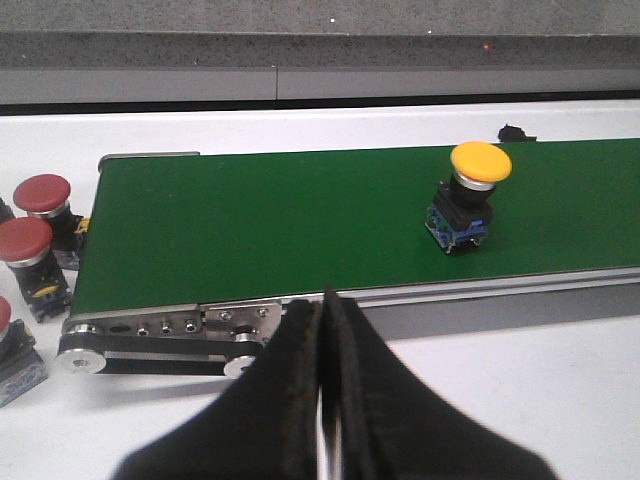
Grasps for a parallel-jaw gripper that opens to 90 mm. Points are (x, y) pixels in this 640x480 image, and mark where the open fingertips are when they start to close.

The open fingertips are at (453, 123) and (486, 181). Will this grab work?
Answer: No

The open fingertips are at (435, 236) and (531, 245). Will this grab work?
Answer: No

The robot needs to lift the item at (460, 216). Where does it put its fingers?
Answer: [[425, 187], [513, 198]]

